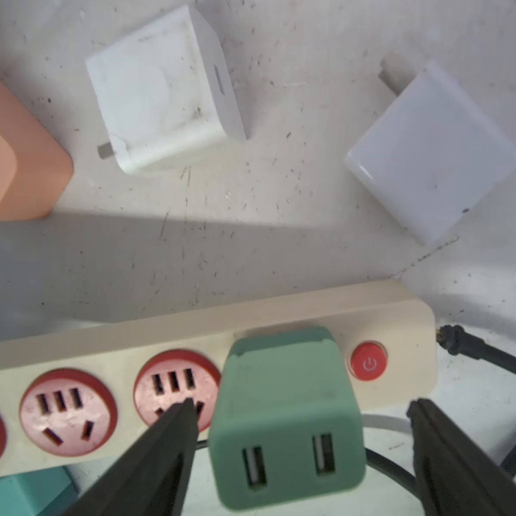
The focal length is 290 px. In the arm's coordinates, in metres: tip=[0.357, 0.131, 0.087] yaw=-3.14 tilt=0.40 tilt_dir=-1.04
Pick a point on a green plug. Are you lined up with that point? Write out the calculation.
Green plug: at (287, 452)
Spot straight below the gripper: (300, 417)
Error right in the picture: about 0.000 m
Error up in the picture: about 0.003 m
Picture right, in the arm's axes = (cos(yaw), sin(yaw)) = (cos(-3.14), sin(-3.14)) = (-1.000, -0.002)
Picture up, in the arm's axes = (-sin(yaw), cos(yaw)) = (0.002, -1.000)
Move = error right * picture right + error up * picture up = 0.000 * (-1.000, -0.002) + 0.003 * (0.002, -1.000) = (0.000, -0.003) m
New position = tip + move = (0.357, 0.131) + (0.000, -0.003) = (0.357, 0.128) m
Length of the move = sqrt(0.000^2 + (-0.003)^2) = 0.003 m
Lined up (within 0.02 m)? 0.003 < 0.02, so yes
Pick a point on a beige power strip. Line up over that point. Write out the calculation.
Beige power strip: at (370, 312)
Spot straight below the gripper: (300, 417)
Error right in the picture: about 0.022 m
Error up in the picture: about 0.025 m
Picture right, in the arm's axes = (cos(yaw), sin(yaw)) = (cos(-3.14), sin(-3.14)) = (-1.000, -0.002)
Picture up, in the arm's axes = (-sin(yaw), cos(yaw)) = (0.002, -1.000)
Move = error right * picture right + error up * picture up = 0.022 * (-1.000, -0.002) + 0.025 * (0.002, -1.000) = (-0.022, -0.025) m
New position = tip + move = (0.357, 0.131) + (-0.022, -0.025) = (0.335, 0.106) m
Length of the move = sqrt((-0.022)^2 + (-0.025)^2) = 0.033 m
Already lined up (within 0.02 m)? 0.033 >= 0.02, so no
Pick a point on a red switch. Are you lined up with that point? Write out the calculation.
Red switch: at (367, 362)
Spot straight below the gripper: (300, 417)
Error right in the picture: about 0.022 m
Error up in the picture: about 0.006 m
Picture right, in the arm's axes = (cos(yaw), sin(yaw)) = (cos(-3.14), sin(-3.14)) = (-1.000, -0.002)
Picture up, in the arm's axes = (-sin(yaw), cos(yaw)) = (0.002, -1.000)
Move = error right * picture right + error up * picture up = 0.022 * (-1.000, -0.002) + 0.006 * (0.002, -1.000) = (-0.022, -0.006) m
New position = tip + move = (0.357, 0.131) + (-0.022, -0.006) = (0.335, 0.125) m
Length of the move = sqrt((-0.022)^2 + (-0.006)^2) = 0.023 m
Lined up (within 0.02 m)? 0.023 >= 0.02, so no
